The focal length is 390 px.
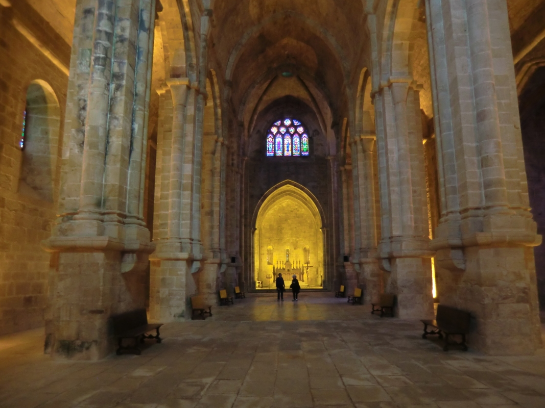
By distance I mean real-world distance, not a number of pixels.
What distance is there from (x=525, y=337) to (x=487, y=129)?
353 centimetres

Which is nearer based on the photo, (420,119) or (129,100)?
(129,100)

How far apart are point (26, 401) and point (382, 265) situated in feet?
33.3

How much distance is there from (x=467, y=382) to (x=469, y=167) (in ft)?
12.2

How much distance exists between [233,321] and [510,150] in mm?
7927

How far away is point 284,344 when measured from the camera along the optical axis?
7.60 metres

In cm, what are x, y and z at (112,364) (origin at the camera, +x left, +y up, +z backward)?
(252, -252, -613)

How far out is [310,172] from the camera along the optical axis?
105ft

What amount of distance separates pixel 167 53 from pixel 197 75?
1164mm

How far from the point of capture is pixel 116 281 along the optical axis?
23.2ft

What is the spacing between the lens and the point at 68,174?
7234 millimetres

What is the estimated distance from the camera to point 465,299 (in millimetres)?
6977

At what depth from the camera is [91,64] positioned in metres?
7.41

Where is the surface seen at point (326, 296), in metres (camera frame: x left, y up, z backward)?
(-2.98, -5.09, -21.45)

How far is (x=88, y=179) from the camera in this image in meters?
7.07

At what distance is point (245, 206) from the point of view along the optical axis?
30172 millimetres

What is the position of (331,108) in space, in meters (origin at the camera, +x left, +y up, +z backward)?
(-3.64, 5.88, -23.98)

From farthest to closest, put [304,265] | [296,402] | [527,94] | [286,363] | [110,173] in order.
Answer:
[304,265]
[527,94]
[110,173]
[286,363]
[296,402]

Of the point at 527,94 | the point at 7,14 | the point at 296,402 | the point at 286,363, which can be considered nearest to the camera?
the point at 296,402

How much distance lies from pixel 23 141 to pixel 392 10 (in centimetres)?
1198

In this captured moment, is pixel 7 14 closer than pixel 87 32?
No

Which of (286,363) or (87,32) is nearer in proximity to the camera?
(286,363)

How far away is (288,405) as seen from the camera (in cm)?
423
